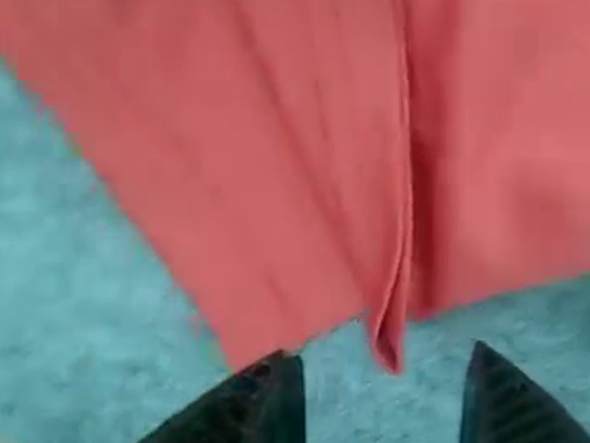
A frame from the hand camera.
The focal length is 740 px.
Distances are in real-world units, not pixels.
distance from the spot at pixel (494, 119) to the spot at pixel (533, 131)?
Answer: 0.3 in
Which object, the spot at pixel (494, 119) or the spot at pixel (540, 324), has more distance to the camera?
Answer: the spot at pixel (540, 324)
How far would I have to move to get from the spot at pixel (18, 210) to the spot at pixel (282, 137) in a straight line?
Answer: 2.4 in
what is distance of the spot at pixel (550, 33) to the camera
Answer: 5.3 in
